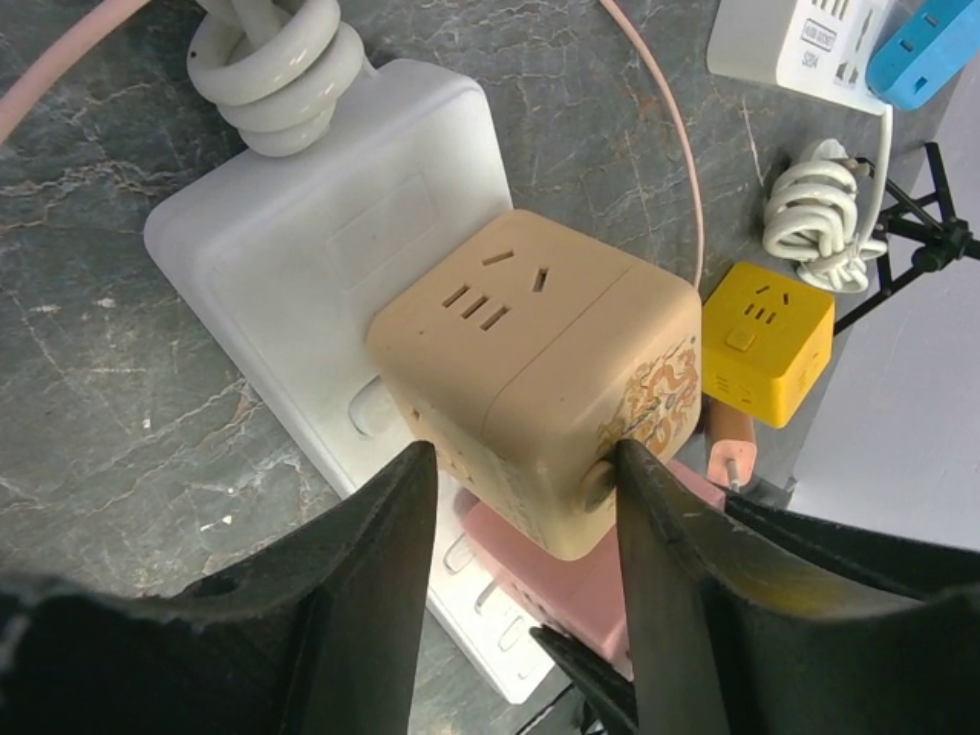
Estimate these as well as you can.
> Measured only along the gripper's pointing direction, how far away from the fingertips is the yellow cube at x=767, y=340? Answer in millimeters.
147 mm in the pointing direction.
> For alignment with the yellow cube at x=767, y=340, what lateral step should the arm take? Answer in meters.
It comes to 0.13 m right.
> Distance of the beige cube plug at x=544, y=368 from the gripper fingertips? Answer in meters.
Approximately 0.03 m.
